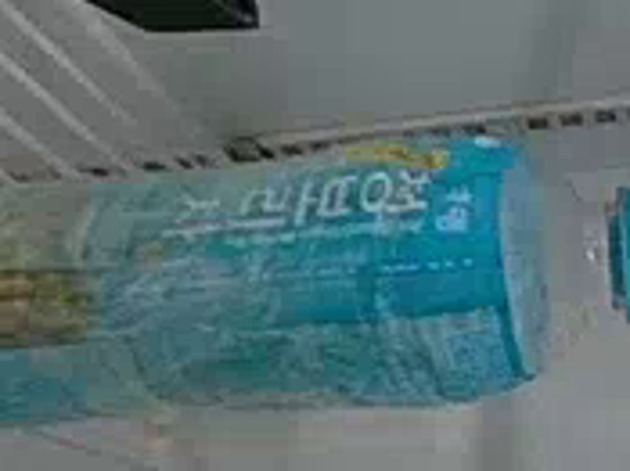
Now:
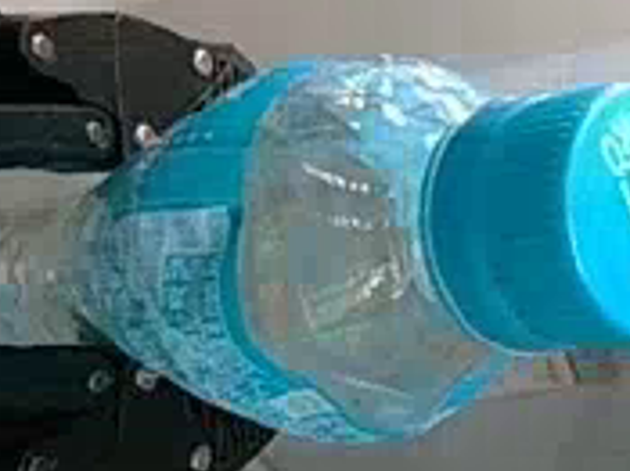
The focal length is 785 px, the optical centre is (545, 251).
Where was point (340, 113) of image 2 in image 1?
moved
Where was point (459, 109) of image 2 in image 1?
moved
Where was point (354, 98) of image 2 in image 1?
moved
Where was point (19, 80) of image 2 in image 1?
moved
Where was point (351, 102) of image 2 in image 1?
moved
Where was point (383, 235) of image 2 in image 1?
moved
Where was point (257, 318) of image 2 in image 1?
moved
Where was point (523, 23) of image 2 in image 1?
out of view
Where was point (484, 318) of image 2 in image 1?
on the gripper
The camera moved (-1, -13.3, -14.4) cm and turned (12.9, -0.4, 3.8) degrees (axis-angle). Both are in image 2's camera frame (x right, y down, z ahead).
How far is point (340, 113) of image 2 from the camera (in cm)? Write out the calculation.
Match in image 1: it moved, so can't triangulate
Estimated depth: about 11.2 cm
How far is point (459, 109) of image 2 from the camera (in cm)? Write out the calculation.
Match in image 1: it moved, so can't triangulate
Estimated depth: about 11.2 cm
